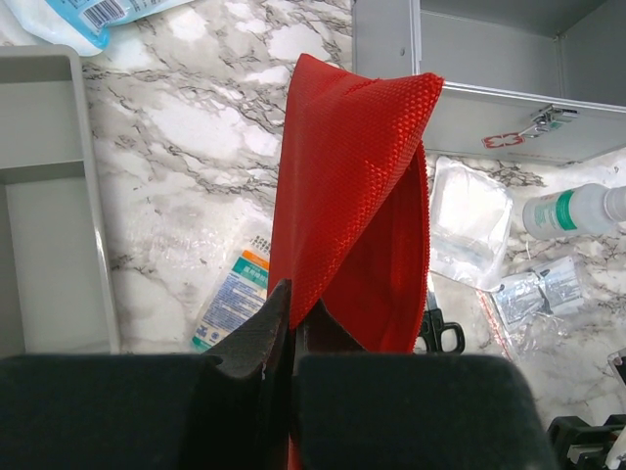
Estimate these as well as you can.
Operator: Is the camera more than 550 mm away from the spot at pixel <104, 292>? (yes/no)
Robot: no
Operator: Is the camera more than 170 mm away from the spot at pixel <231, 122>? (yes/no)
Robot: yes
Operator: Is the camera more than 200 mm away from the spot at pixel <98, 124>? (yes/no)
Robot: yes
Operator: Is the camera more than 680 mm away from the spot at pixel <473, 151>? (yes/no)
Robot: no
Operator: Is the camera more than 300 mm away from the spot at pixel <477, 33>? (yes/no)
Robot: yes
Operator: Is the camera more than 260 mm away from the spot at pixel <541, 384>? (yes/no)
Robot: yes
